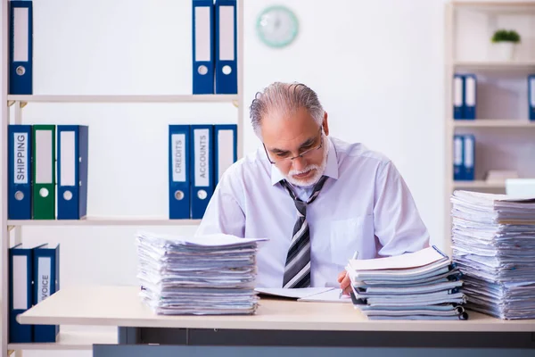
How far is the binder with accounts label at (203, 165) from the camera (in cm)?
284.6
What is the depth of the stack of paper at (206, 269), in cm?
159.4
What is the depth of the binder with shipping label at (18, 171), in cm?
286.1
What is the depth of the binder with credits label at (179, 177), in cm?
285.0
